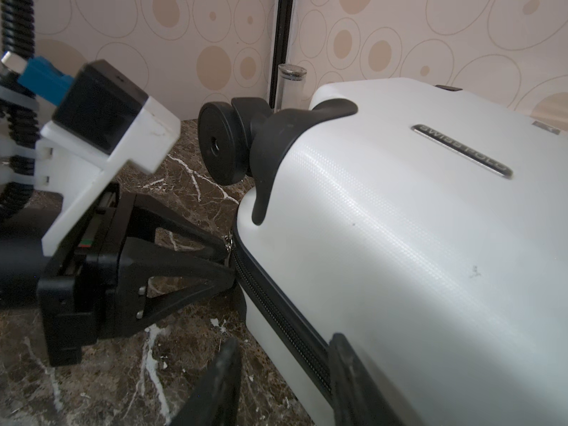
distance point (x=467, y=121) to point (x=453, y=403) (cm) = 16.6
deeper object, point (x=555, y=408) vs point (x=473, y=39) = point (x=473, y=39)
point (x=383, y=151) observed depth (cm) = 11.7
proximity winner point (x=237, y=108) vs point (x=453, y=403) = point (x=453, y=403)
